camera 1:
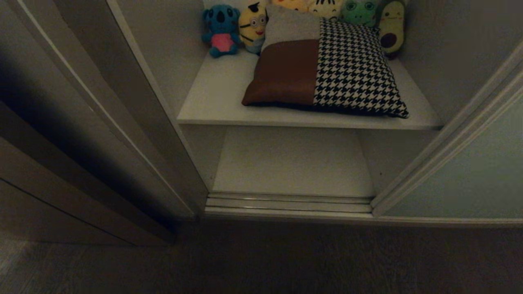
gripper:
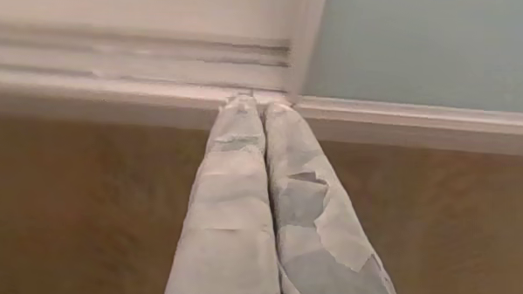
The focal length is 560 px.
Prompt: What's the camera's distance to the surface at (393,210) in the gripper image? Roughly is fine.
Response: 79 cm

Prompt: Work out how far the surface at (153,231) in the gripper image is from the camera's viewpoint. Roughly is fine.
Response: 72 cm

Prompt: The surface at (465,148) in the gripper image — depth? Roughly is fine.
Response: 85 cm

